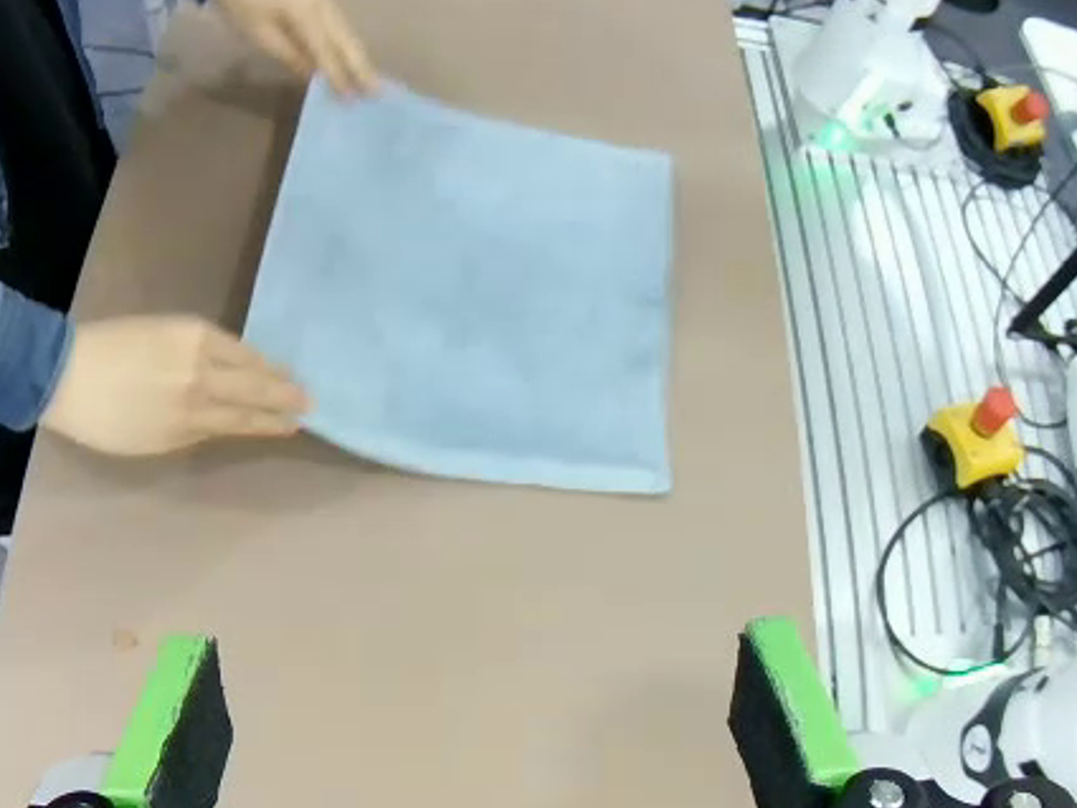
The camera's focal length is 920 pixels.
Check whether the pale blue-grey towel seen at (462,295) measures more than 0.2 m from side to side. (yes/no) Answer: yes
